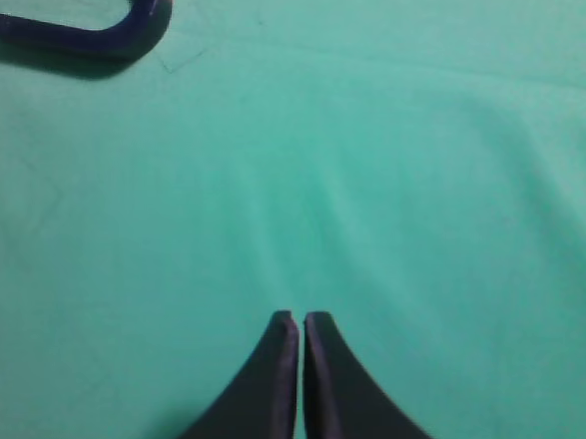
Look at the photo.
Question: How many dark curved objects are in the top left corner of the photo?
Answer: Just one

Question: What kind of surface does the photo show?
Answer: A green cloth-like surface

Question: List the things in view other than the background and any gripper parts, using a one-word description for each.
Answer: hook

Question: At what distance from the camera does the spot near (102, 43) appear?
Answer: approximately 26.0 centimeters

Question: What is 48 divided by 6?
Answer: 8

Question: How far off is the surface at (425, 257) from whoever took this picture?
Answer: approximately 27.0 centimeters

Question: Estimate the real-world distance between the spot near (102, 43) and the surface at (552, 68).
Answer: approximately 23.9 centimeters

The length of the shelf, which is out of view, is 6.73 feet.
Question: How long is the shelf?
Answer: 6.73 feet

